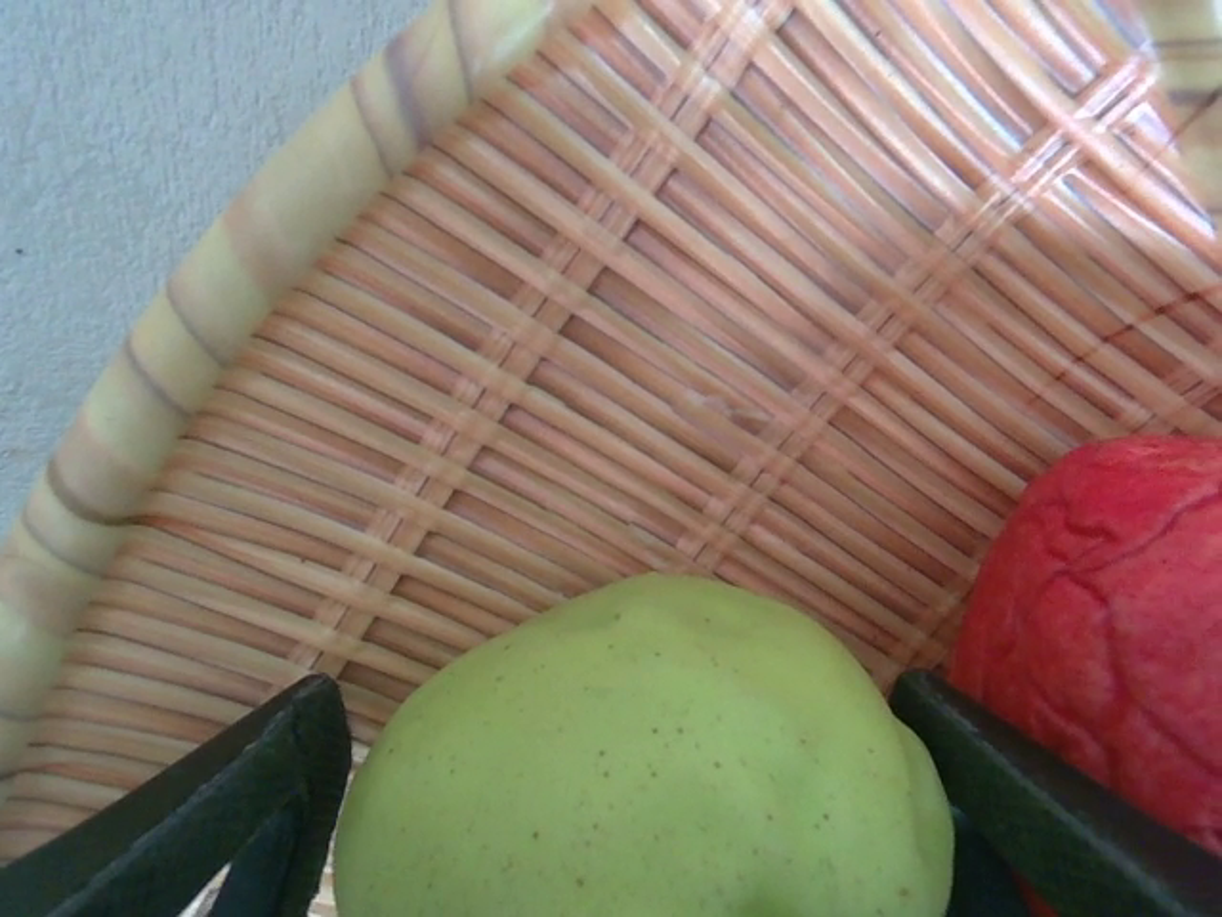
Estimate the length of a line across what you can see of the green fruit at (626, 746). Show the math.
Actual span ~ 5.8 cm
Edge pixels: (373, 746), (923, 746)
Span in the image = 923 - 373 = 550 px
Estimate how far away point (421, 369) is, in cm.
8.6
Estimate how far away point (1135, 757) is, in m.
0.064
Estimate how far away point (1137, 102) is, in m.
0.081
